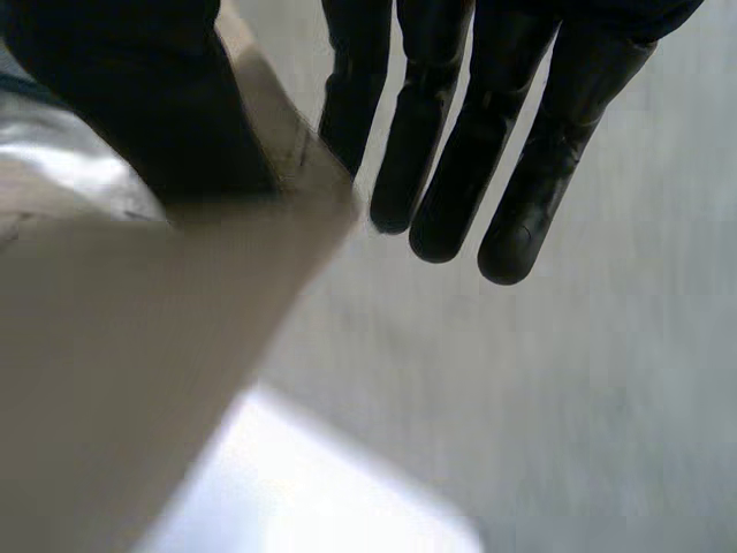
Operator: The spot at pixel (708,38) is less than 39 centimeters from camera, true?
Robot: No.
Operator: Check: the spot at pixel (577,495) nearer than 100 centimeters to camera?
Robot: Yes.
Operator: Which is nearer to the camera, would you say: the spot at pixel (683,448) or the spot at pixel (188,504)?
Robot: The spot at pixel (188,504).
